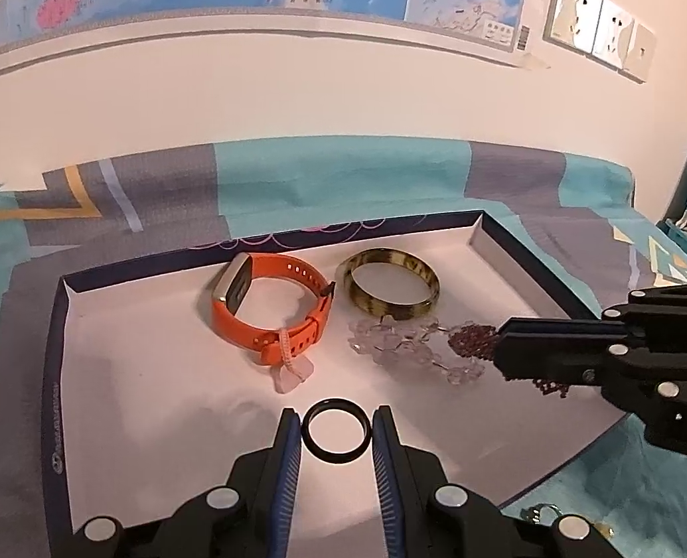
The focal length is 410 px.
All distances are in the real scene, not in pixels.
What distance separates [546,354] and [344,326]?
0.119m

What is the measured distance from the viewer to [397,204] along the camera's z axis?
1.177 feet

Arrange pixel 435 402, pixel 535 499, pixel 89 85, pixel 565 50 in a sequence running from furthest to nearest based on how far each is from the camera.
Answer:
pixel 565 50 → pixel 89 85 → pixel 435 402 → pixel 535 499

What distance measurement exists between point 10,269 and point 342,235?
24.7 centimetres

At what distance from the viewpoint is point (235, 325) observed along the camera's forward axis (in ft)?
0.639

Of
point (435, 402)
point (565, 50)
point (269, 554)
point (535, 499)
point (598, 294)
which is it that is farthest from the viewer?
point (565, 50)

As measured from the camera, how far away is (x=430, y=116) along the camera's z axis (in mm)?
375

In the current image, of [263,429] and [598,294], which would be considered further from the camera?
[598,294]

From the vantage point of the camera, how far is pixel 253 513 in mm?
72

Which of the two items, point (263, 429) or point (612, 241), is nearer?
point (263, 429)

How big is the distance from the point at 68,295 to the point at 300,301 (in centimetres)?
13.7

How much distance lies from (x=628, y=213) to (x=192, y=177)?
0.542 meters

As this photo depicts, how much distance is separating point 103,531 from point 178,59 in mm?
304

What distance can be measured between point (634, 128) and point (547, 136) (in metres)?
0.226

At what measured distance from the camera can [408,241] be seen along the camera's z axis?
0.288 metres

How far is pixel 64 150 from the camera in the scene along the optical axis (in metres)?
0.257

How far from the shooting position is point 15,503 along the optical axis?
0.376ft

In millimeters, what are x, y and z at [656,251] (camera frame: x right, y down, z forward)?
(382, -43, 392)

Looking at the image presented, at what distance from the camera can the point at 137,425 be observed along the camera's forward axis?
0.525 feet

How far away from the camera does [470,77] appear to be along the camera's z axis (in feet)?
1.185

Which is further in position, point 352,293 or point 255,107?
point 255,107

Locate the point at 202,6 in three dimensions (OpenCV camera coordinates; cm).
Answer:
(-10.1, -20.4, 23.9)

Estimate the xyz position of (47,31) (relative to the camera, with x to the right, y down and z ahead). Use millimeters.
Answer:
(-209, -187, 195)
